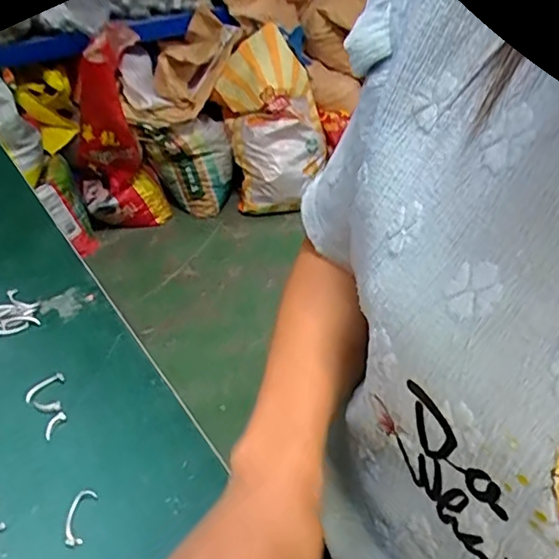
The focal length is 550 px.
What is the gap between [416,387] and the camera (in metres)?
0.242

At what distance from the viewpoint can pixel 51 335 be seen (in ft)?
1.462

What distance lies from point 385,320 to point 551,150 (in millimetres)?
95

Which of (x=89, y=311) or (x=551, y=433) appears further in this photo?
(x=89, y=311)

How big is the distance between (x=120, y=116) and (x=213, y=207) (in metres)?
0.451

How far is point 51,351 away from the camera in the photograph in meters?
0.429

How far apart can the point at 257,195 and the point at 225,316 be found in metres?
0.557

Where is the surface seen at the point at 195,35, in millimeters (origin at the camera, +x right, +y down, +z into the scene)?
(-281, -818, 1863)

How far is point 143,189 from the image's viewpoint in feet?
6.141

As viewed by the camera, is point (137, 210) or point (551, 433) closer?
point (551, 433)

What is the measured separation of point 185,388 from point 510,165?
1.156 m

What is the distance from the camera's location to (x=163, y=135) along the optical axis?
1837mm

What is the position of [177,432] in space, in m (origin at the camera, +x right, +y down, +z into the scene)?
(-0.068, 0.103, 0.372)

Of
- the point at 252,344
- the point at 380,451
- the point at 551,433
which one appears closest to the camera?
the point at 551,433

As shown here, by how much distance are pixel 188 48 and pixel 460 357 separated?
5.939 ft

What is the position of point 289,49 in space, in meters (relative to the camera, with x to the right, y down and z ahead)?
(0.034, -0.753, 1.818)

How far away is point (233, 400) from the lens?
4.291 ft

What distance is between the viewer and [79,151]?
5.438ft

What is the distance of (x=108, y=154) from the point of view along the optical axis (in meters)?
1.669

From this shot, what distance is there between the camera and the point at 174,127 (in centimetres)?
174.1

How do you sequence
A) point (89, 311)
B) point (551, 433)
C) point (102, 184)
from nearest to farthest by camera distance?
point (551, 433) < point (89, 311) < point (102, 184)

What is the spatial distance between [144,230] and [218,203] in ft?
0.952

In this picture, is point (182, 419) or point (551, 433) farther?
point (182, 419)
